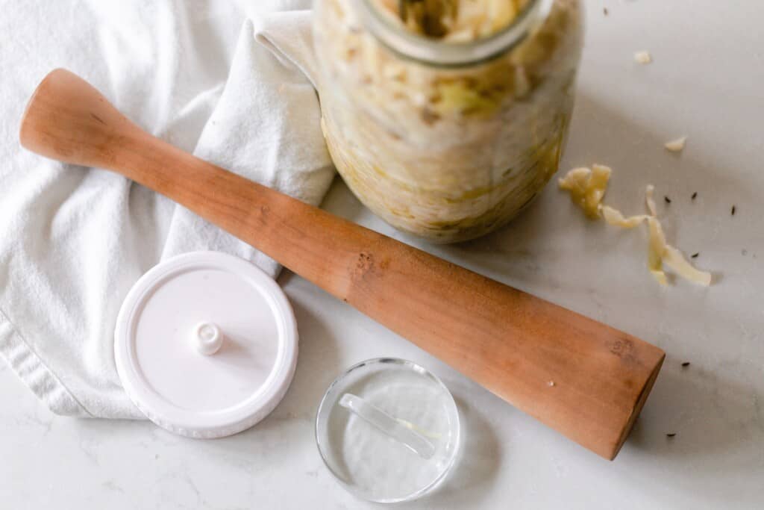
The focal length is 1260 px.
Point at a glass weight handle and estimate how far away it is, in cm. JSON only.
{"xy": [388, 425], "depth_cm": 60.3}
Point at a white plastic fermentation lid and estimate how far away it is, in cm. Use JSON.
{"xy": [206, 345], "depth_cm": 59.9}
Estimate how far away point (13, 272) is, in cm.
62.7
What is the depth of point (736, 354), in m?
0.600
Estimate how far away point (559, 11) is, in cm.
50.5
